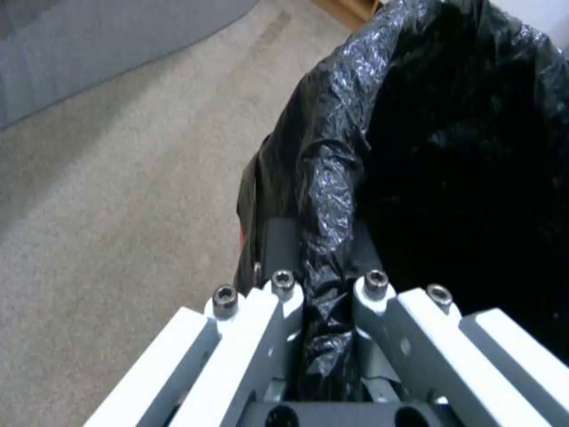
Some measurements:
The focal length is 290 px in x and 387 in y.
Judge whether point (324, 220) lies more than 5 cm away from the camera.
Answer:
yes
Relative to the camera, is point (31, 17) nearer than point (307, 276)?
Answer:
no
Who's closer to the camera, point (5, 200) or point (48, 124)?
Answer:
point (5, 200)
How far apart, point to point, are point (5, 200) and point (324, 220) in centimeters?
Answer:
approximately 52.8 cm
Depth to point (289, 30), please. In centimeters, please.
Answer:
approximately 99.9 cm
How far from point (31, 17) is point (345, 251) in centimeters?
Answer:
approximately 55.2 cm
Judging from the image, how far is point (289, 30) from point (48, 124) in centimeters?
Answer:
approximately 75.0 cm
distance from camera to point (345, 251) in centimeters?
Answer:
approximately 9.4 cm
